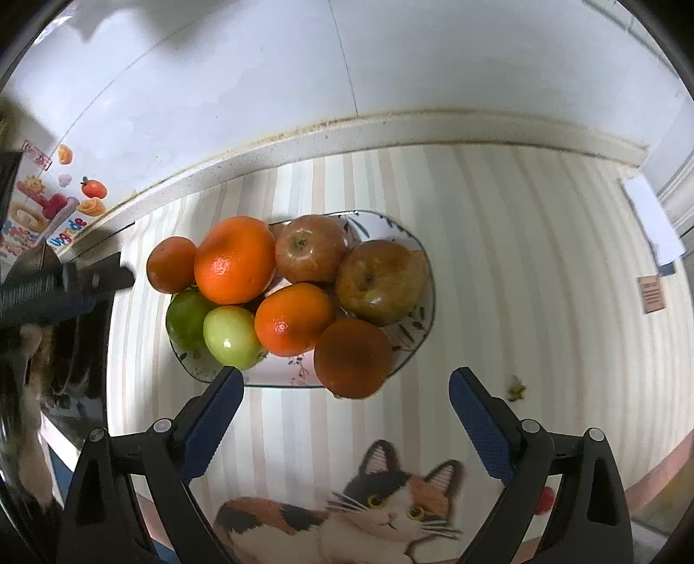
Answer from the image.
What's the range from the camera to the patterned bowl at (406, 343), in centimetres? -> I'd say 21 cm.
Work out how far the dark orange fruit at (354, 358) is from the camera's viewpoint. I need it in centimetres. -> Somewhere near 16 cm.
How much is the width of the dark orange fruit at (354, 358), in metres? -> About 0.05 m across.
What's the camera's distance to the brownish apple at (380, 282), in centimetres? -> The brownish apple at (380, 282) sits about 18 cm away.
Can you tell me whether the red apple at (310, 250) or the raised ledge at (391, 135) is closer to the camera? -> The red apple, by the look of it.
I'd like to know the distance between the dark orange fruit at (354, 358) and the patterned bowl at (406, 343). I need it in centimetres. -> Around 6 cm.
